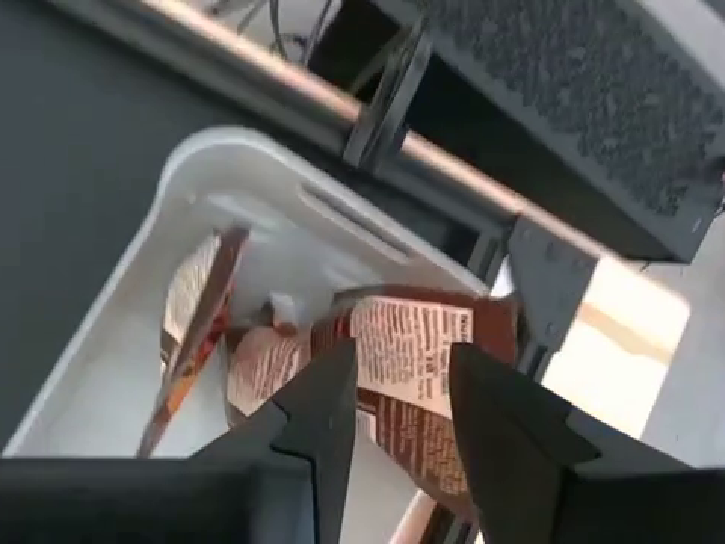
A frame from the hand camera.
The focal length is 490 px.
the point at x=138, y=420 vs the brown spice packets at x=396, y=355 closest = brown spice packets at x=396, y=355
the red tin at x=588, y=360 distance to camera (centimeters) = Red tin not found.
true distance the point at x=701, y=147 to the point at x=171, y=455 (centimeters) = 79
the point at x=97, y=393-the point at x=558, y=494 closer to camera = point at x=558, y=494
